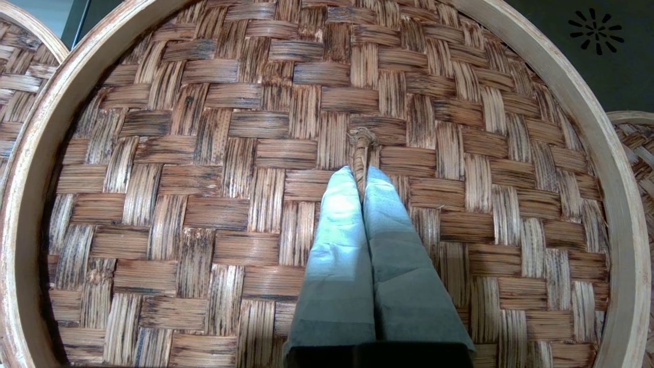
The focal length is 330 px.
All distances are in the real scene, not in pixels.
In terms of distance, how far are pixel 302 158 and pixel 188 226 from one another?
0.063 m

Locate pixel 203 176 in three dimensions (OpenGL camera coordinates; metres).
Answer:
(-0.062, 0.004, -0.162)

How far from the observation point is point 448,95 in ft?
0.594

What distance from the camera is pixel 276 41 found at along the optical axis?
0.178 m

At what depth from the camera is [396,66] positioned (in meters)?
0.183

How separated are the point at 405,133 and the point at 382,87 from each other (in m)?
0.029

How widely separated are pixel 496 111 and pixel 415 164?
5.9 centimetres

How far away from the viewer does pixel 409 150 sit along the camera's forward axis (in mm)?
170

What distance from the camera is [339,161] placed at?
0.164 m

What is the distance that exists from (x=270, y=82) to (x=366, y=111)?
0.053 m

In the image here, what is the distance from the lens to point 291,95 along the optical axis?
17.5cm

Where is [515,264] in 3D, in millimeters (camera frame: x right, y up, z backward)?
(92, -39, -162)

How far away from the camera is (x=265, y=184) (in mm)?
161

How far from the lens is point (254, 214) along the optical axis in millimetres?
157

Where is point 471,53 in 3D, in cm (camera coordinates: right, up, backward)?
(8.3, 7.6, -19.1)

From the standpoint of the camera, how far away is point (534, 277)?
0.528ft

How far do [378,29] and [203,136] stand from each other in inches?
4.46

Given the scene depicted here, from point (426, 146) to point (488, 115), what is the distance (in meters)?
0.042
